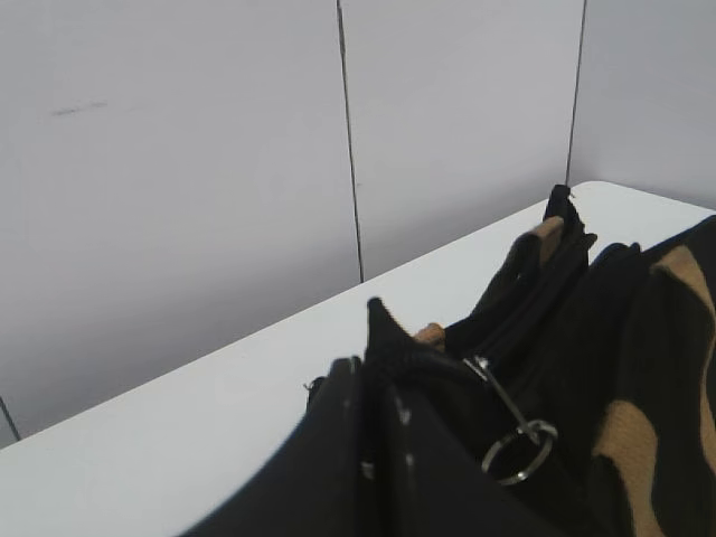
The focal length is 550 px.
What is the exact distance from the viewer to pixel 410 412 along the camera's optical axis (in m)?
0.093

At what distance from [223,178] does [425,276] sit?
0.805ft

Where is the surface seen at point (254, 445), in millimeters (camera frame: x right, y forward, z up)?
(-81, 416, -145)

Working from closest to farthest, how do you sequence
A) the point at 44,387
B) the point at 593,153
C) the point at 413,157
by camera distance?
1. the point at 44,387
2. the point at 413,157
3. the point at 593,153

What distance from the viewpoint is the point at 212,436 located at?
0.427m

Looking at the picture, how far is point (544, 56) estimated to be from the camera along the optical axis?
0.788m

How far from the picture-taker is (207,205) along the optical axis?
572 millimetres

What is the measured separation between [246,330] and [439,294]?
0.772 ft

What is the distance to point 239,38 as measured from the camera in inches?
20.99

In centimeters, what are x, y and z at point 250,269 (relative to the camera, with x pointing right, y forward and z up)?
(-12.8, 62.9, -1.8)

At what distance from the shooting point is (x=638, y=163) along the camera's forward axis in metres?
0.831

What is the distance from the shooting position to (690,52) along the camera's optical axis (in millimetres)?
721

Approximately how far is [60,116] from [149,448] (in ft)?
0.929

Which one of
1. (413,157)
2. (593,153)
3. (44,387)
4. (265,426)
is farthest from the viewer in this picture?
(593,153)

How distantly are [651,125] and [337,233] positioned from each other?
0.487 metres

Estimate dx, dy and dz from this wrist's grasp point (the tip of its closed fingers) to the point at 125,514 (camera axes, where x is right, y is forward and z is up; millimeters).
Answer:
(-159, 250, -142)

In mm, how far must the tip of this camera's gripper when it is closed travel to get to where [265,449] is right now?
323

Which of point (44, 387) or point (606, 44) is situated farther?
point (606, 44)

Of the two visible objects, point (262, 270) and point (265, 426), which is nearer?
point (265, 426)

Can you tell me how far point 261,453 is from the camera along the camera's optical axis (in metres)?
0.409

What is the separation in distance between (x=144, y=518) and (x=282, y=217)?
347 millimetres

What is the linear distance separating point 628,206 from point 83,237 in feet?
2.266

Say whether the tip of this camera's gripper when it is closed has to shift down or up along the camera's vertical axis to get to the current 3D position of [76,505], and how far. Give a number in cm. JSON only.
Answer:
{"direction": "down", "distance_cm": 14.1}

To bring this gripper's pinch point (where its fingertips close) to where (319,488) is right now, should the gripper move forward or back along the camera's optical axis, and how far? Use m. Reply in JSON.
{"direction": "back", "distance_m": 0.049}

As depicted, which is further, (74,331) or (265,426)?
(74,331)

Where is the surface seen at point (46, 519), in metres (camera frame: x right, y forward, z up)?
(-0.212, 0.372, -0.180)

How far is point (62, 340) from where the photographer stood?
0.530m
